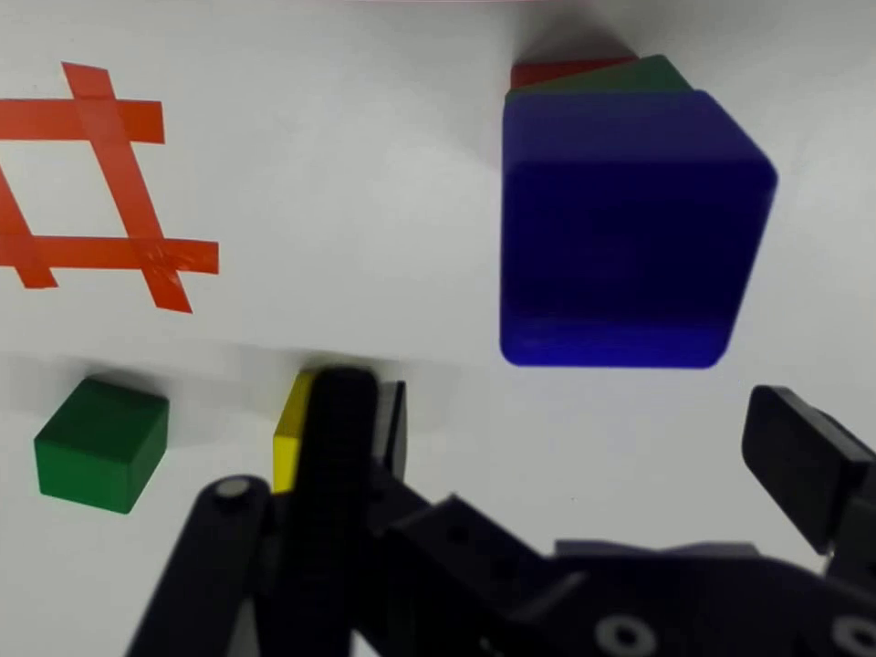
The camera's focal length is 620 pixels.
Question: Nudge the blue block @ [641, 179] a little rightward in the picture: are the green block @ [101, 439] and the blue block @ [641, 179] then further apart or closer together?
Answer: further apart

Question: In top-left-origin pixel coordinates, would checking whether the y of the green block @ [101, 439] exceeds the y of the blue block @ [641, 179] return true?
Answer: yes

Question: Switching sharp focus from the green block @ [101, 439] to the blue block @ [641, 179], should the focus distance move farther or nearer?
Answer: nearer

Question: If the gripper drifted off the green block @ [101, 439] and ended up over the blue block @ [641, 179], which way did it drift, right or left?
Answer: right

